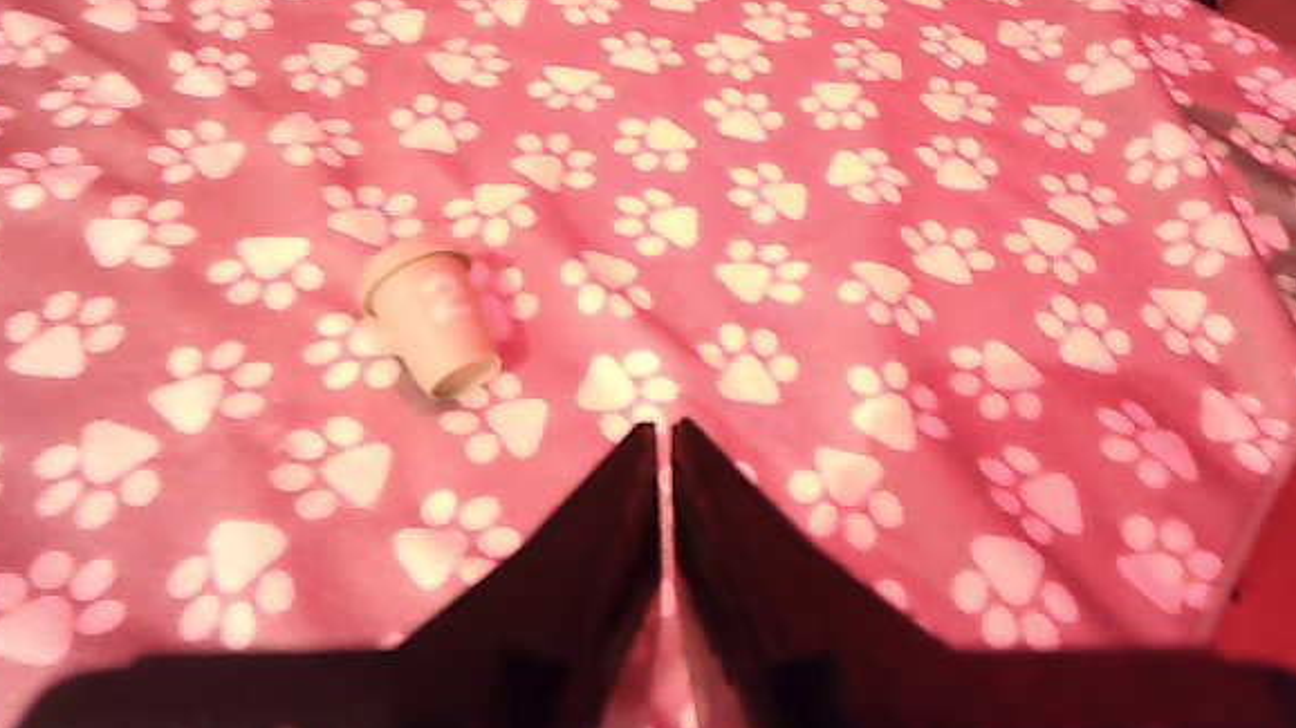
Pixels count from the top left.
Looking at the image, the paw-print cloth at pixel (810, 140) is positioned relative to the cup in this vertical direction: up.
Measured against the paw-print cloth at pixel (810, 140), the cup falls to the left in the image.
